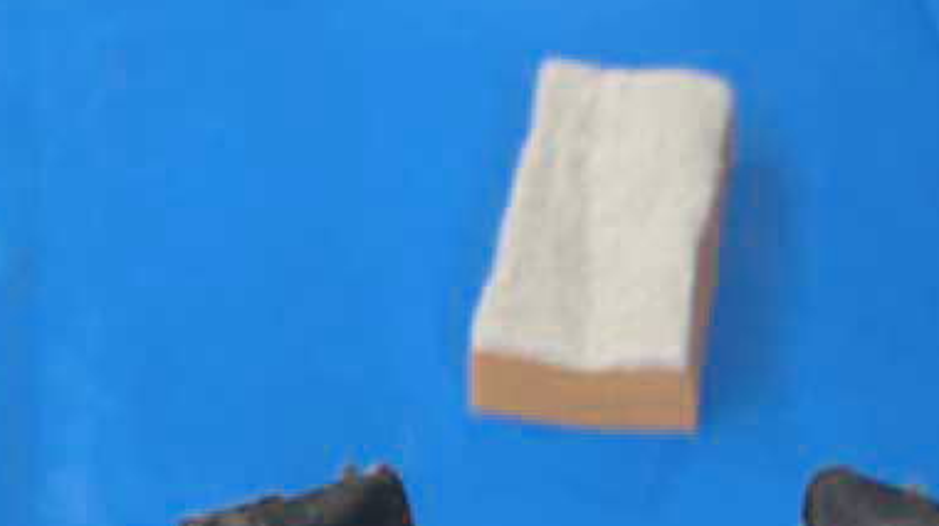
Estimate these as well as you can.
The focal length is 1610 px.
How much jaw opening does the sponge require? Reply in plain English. For the sponge, the width is 0.058m.
